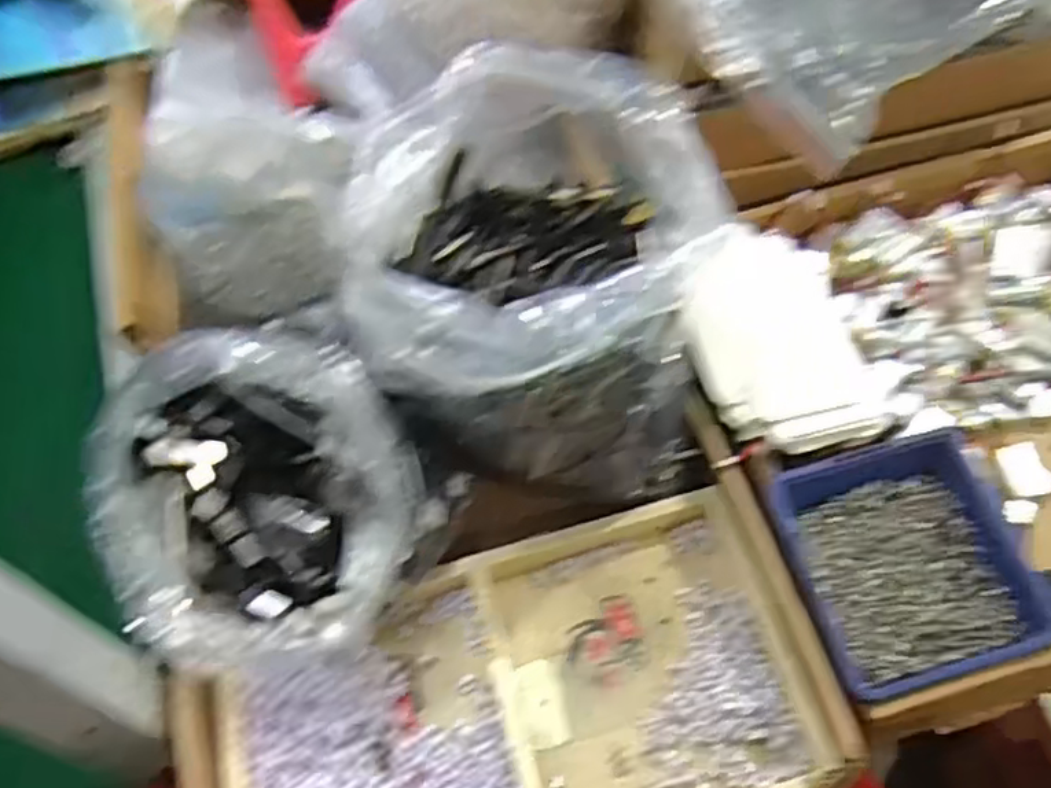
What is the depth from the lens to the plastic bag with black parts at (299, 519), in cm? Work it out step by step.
Edge pixels: (83, 495), (464, 495)
Actual span across the line of sight ≈ 22.8 cm
Span in pixels = 464 − 83 = 381 px
Focal length ≈ 890 px
Distance = focal length × actual span / span in pixels = 890 × 22.8 / 381 = 53.3 cm
